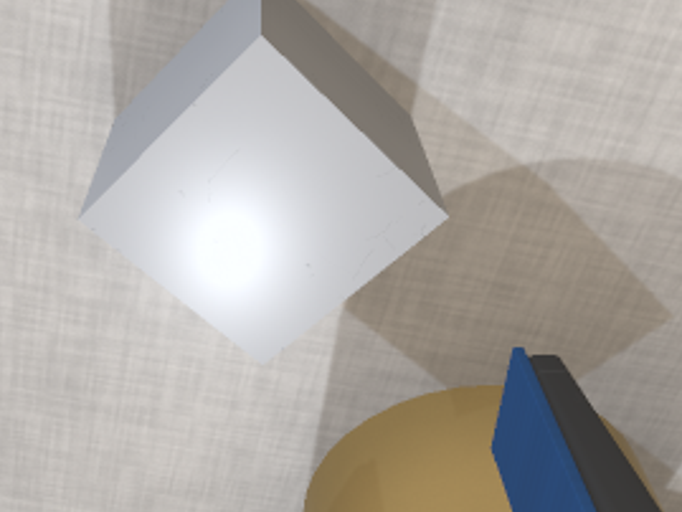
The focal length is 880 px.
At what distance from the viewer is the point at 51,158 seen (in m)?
0.178

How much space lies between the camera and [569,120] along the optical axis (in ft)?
0.602

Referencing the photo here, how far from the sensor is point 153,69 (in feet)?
0.558

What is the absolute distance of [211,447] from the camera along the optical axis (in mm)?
222

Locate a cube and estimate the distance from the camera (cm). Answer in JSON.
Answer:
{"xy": [262, 173], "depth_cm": 13.7}

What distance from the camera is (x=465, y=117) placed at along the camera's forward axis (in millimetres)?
181

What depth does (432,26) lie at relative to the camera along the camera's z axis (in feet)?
0.561

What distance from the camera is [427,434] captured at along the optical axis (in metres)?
0.206

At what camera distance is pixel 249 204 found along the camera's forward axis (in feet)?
0.458
